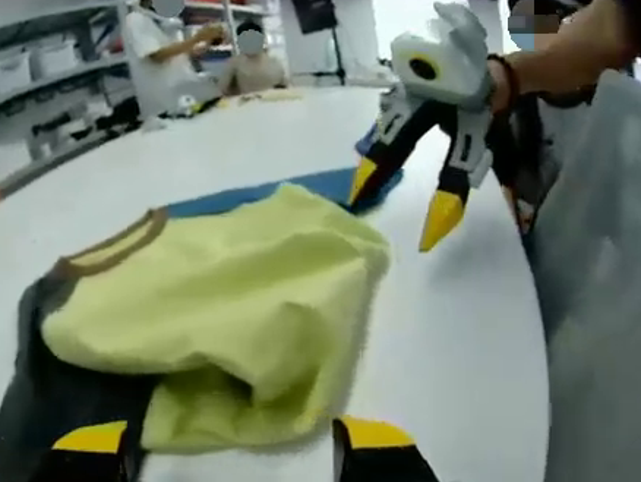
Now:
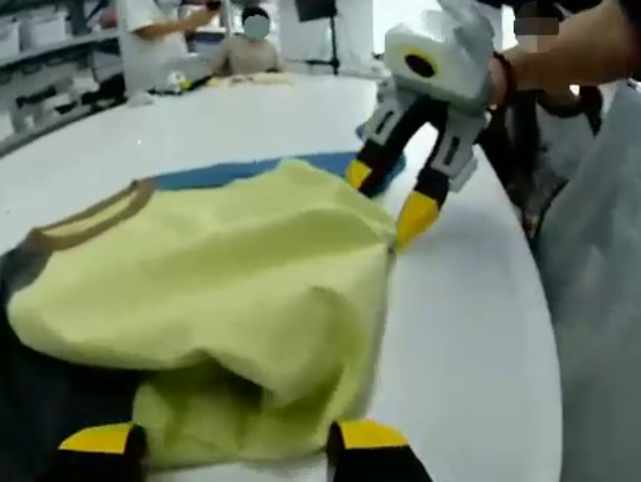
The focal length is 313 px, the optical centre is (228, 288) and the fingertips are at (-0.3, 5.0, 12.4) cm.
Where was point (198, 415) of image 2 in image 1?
[203, 409]
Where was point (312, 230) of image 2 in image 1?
[301, 252]
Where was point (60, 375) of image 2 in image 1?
[93, 383]
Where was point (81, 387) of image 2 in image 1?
[111, 392]
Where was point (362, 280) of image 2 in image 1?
[339, 293]
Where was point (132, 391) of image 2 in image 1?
[150, 392]
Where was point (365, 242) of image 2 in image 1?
[345, 258]
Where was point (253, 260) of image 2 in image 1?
[252, 280]
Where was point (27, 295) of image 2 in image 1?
[60, 317]
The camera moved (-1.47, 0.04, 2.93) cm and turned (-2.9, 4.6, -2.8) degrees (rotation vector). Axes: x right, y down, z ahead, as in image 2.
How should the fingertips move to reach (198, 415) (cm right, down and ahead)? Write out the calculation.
In image 1: (203, 409)
Lens distortion: small
With the camera's turn undone = (203, 409) rotated by (2.9, -4.6, 2.8) degrees = (173, 390)
Disparity in x = 173 - 198 = -25 px
Pixels from centre = 173 - 228 = -55 px
Depth = (focal length * move right - pixels from centre * move ahead) / disparity = (313 * (-1.47) - (-55) * 2.93) / (-25) = (-460.11 - (-161.15)) / (-25) = -298.96 / (-25) = 12.0 cm
Right of the camera ≈ -1.2 cm
Down from the camera ≈ 5.2 cm
Offset = (right, down, depth) - fingertips = (-1.2, 5.2, 12.0) - (-0.3, 5.0, 12.4) = (-0.9, 0.2, -0.4) cm
Would the fingertips close on that exact spot? yes
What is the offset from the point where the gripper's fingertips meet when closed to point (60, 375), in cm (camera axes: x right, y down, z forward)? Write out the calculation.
In image 1: (93, 383)
Lens distortion: too large to triangulate
Estimated depth ≈ 14.3 cm
Right of the camera ≈ -8.8 cm
Down from the camera ≈ 4.6 cm
Offset = (right, down, depth) - fingertips = (-8.8, 4.6, 14.3) - (-0.3, 5.0, 12.4) = (-8.5, -0.4, 1.9) cm
Would the fingertips close on that exact spot? no
